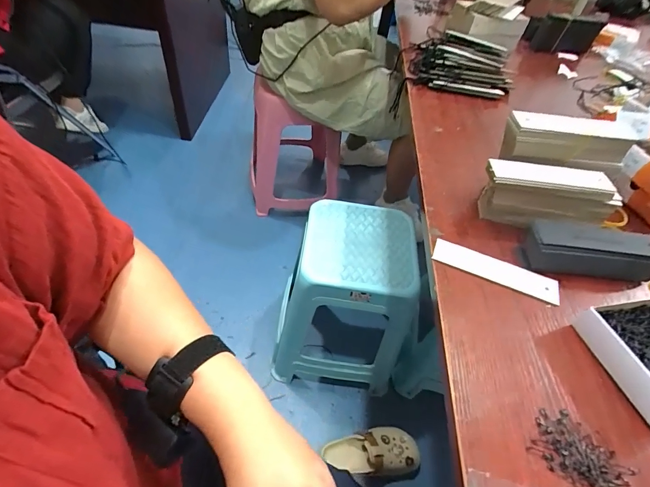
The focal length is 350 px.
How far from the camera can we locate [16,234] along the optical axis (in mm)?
183

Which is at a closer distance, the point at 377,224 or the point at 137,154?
the point at 377,224

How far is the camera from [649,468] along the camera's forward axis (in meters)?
0.271

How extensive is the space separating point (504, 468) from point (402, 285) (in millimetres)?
448

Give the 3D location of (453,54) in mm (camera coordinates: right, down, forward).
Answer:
(244, -361, 676)

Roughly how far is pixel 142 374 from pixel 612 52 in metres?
1.144

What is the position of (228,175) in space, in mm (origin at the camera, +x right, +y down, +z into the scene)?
(-444, -310, 1565)

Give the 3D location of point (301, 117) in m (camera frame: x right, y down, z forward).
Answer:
(-0.075, -0.400, 1.098)

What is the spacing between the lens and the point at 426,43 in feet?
2.485

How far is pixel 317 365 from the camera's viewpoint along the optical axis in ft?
2.942

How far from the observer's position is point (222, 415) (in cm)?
26.6

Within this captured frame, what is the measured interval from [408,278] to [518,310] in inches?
14.28

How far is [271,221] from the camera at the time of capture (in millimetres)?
1402

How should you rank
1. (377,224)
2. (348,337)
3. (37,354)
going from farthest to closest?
1. (348,337)
2. (377,224)
3. (37,354)

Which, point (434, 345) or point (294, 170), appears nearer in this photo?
point (434, 345)

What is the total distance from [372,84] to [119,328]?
3.011 feet

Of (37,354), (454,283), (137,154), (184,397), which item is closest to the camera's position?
(37,354)

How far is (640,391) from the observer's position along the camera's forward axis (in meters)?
0.293

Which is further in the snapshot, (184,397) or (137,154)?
(137,154)

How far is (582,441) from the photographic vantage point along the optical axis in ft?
0.902

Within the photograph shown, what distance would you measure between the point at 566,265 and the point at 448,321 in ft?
0.506

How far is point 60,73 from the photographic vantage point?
1194 millimetres

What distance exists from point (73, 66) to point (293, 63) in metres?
0.910
